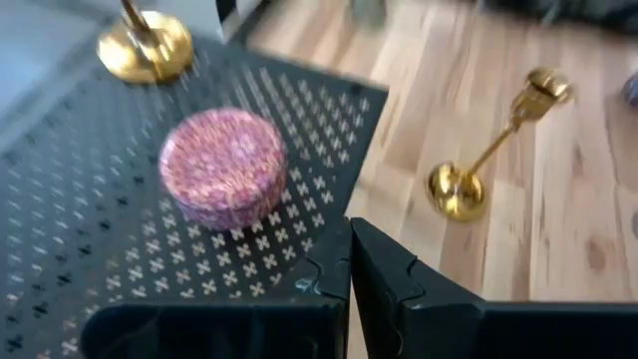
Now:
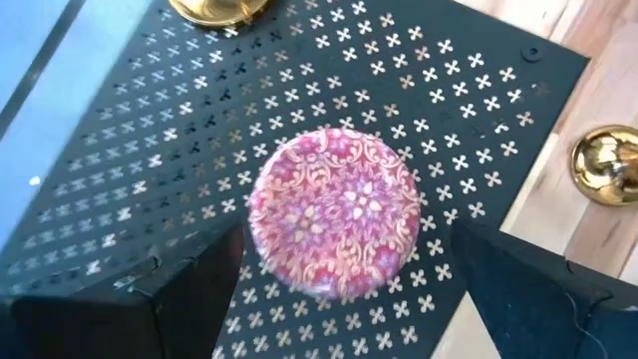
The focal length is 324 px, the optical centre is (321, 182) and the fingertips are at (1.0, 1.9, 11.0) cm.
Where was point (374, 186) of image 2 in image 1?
[250, 136]
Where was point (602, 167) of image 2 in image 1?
[447, 192]
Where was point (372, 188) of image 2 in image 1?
[249, 137]
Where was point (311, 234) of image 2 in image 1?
[206, 170]
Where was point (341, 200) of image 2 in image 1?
[228, 148]
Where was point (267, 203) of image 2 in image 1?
[174, 154]
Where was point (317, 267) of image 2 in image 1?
[211, 189]
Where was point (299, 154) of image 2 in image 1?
[199, 124]
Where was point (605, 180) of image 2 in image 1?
[453, 201]
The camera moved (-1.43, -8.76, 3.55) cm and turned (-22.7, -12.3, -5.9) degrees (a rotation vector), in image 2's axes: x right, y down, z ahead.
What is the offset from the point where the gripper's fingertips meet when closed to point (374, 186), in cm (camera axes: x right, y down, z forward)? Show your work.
In image 1: (250, 136)
Lens distortion: small
Without the rotation = (250, 136) rotated by (22.7, 12.3, 5.9) degrees = (329, -13)
Shift in y = -13 - 186 = -199 px
Pixels from centre = -13 - 182 = -195 px
Depth = (focal length * move down - pixels from centre * move ahead) / shift = (324 * (-8.76) - (-195) * 3.55) / (-199) = (-2838.24 - (-692.25)) / (-199) = -2145.99 / (-199) = 10.8 cm
Right of the camera = (x - centre x) * depth / focal length = (374 - 321) * 10.8 / 324 = 1.8 cm
Down from the camera = (y - centre y) * depth / focal length = (186 - 182) * 10.8 / 324 = 0.1 cm
From the fingertips = (right, down, depth) - fingertips = (1.8, 0.1, 10.8) - (1.0, 1.9, 11.0) = (0.8, -1.8, -0.2) cm
Between the fingers? maybe
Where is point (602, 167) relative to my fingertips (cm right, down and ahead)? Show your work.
In image 1: (447, 192)
Lens distortion: small
Without the rotation = (447, 192) rotated by (22.7, 12.3, 5.9) degrees = (554, 71)
Shift in y = 71 - 167 = -96 px
Pixels from centre = 71 - 182 = -111 px
Depth = (focal length * move down - pixels from centre * move ahead) / shift = (324 * (-8.76) - (-111) * 3.55) / (-96) = (-2838.24 - (-394.05)) / (-96) = -2444.19 / (-96) = 25.5 cm
Right of the camera: about 22.5 cm
Down from the camera: about -1.3 cm
From the fingertips = (right, down, depth) - fingertips = (22.5, -1.3, 25.5) - (1.0, 1.9, 11.0) = (21.5, -3.2, 14.5) cm
Between the fingers? no
